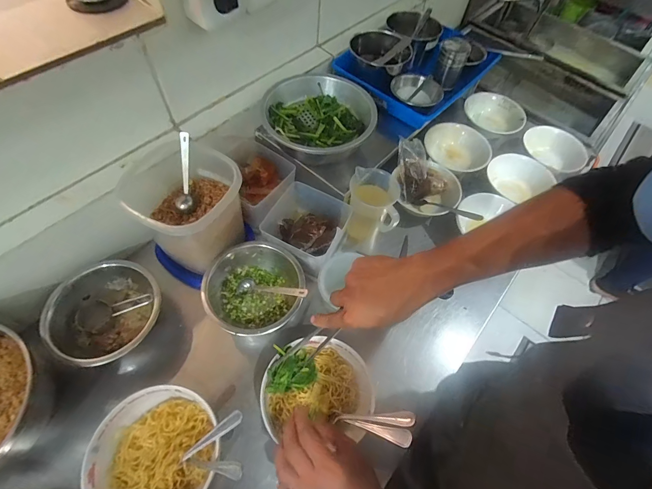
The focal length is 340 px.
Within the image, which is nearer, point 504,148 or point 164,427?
point 164,427

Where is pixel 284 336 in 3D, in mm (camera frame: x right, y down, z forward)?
(-77, 169, 618)

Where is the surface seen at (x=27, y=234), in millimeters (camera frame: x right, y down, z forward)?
(-450, -14, 505)

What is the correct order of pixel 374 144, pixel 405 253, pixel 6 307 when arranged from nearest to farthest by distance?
pixel 6 307 < pixel 405 253 < pixel 374 144

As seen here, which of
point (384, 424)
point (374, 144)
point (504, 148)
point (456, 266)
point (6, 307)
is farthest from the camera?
point (504, 148)

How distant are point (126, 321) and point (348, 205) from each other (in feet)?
1.469

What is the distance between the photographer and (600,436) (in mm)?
218

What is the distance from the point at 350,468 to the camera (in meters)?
0.412

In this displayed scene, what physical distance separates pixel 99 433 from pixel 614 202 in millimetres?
708

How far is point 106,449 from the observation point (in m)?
0.479

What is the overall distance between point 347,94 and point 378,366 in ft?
1.808

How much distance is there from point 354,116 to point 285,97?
0.516ft

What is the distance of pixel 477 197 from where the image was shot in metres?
0.731

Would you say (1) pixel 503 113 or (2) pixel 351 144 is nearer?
(2) pixel 351 144

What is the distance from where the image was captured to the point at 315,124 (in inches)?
27.51

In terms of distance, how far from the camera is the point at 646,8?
1.637 m

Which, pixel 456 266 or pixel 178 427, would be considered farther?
pixel 178 427

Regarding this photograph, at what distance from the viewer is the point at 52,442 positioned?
0.510m

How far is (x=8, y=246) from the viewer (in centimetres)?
49.1

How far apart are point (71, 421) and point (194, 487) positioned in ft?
0.774

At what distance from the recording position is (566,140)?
0.862 meters

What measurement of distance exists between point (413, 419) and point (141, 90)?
26.23 inches

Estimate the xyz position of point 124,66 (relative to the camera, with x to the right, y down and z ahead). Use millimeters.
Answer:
(-309, -273, 514)
